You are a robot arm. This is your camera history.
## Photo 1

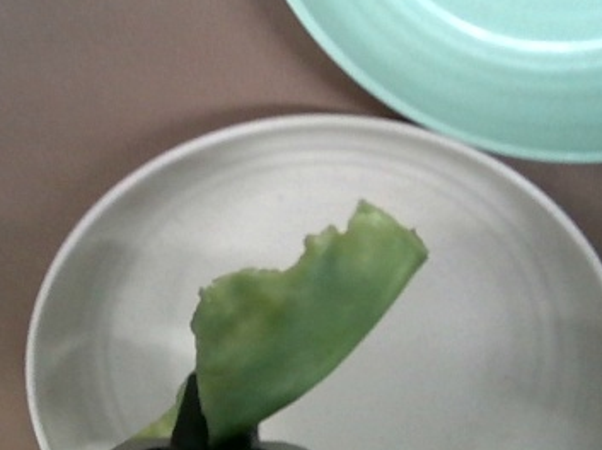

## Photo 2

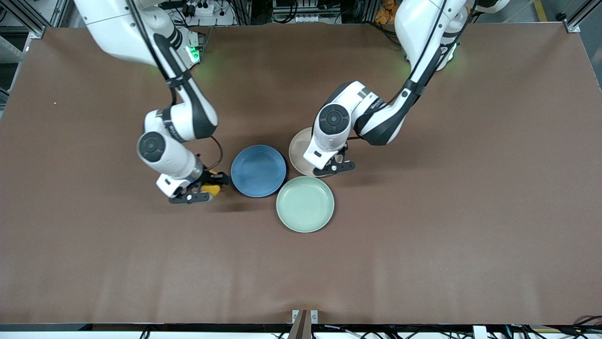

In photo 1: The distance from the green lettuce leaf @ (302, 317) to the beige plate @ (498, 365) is 0.117 m.
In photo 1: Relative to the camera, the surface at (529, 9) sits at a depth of 0.189 m.
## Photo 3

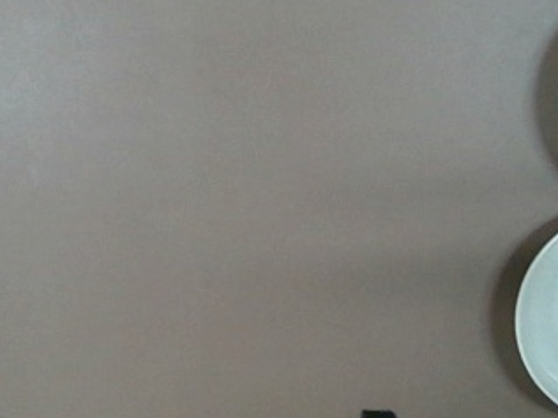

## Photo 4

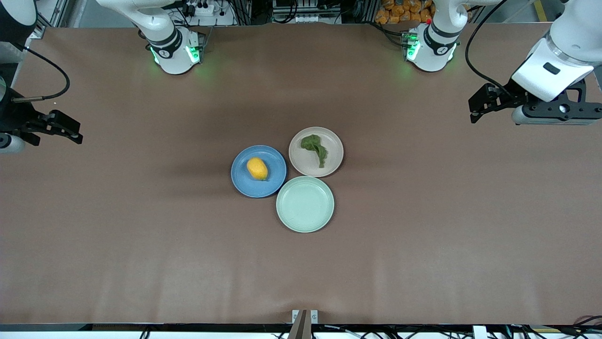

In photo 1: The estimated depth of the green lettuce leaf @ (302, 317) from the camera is 0.141 m.
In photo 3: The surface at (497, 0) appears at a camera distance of 0.609 m.
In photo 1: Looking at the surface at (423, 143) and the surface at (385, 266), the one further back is the surface at (423, 143).
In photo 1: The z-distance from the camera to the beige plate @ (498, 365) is 0.232 m.
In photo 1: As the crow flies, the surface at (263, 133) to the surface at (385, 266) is 0.062 m.
